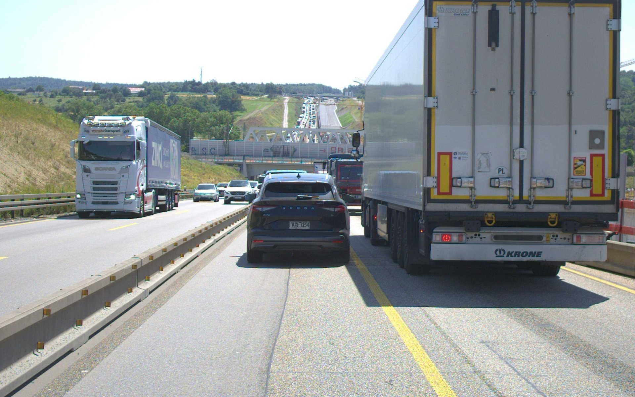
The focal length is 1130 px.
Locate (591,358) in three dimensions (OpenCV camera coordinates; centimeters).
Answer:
(237, 140, 974)

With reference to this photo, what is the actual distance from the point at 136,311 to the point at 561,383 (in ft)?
18.6

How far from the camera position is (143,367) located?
8.95 metres

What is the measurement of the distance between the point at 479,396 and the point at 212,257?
13.5 meters

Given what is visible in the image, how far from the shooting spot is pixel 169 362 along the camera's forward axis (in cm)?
923

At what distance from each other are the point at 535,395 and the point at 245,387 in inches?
81.3

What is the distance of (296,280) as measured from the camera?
1671cm

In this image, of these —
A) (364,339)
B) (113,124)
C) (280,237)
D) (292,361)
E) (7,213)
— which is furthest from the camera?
(113,124)

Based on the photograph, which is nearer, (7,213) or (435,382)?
(435,382)

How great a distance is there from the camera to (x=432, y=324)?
11779mm

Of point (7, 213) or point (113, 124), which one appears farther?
point (113, 124)

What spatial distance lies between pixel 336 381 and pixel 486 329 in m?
3.58

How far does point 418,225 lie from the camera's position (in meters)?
17.2

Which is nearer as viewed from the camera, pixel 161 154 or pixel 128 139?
pixel 128 139

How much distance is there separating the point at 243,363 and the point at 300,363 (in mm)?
481

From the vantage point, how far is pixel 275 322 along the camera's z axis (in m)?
11.9

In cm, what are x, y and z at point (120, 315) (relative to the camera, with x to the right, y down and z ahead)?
(-199, 123, 1157)

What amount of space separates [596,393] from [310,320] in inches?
174

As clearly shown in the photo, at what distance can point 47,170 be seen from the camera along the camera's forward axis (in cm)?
6840

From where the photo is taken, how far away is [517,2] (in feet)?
47.6

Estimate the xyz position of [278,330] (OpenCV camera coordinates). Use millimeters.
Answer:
(-364, 1329, 11169)

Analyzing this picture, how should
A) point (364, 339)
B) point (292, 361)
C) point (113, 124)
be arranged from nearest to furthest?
1. point (292, 361)
2. point (364, 339)
3. point (113, 124)

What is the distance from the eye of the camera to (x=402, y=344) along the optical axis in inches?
407
